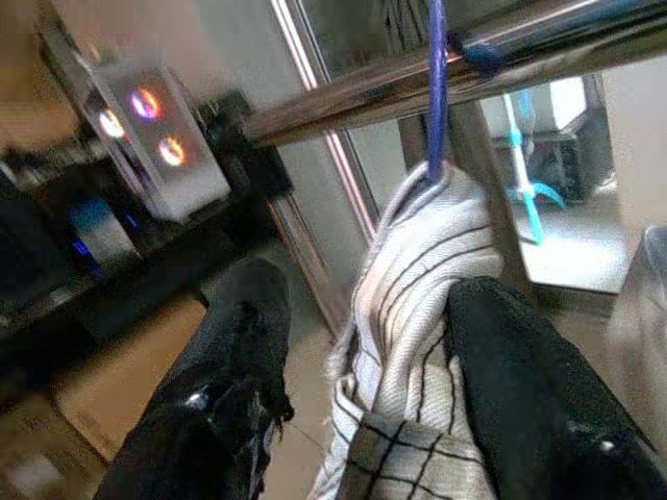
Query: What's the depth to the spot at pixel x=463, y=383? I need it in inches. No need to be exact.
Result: 3 inches
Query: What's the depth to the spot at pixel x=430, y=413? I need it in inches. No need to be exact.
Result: 3 inches
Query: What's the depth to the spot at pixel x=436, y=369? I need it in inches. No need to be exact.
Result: 3 inches
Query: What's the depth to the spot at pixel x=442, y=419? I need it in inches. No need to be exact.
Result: 3 inches
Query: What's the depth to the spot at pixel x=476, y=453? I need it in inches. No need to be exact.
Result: 3 inches
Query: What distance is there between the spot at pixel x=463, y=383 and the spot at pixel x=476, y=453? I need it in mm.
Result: 17 millimetres
